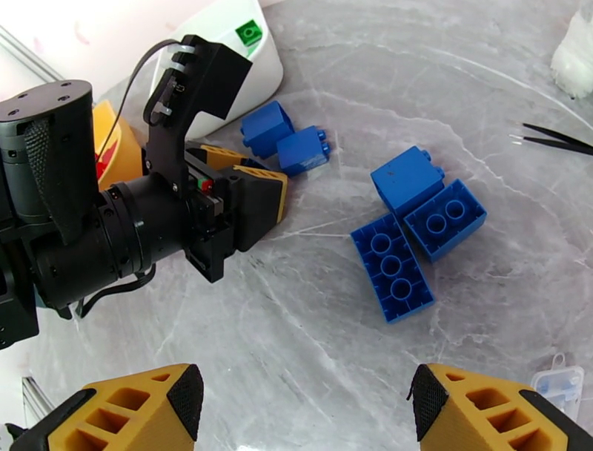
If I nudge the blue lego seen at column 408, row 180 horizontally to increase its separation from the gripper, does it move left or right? Right.
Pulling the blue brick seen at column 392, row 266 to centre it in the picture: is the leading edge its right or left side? Left.
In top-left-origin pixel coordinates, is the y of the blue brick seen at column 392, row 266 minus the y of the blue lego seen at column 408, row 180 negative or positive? Positive.
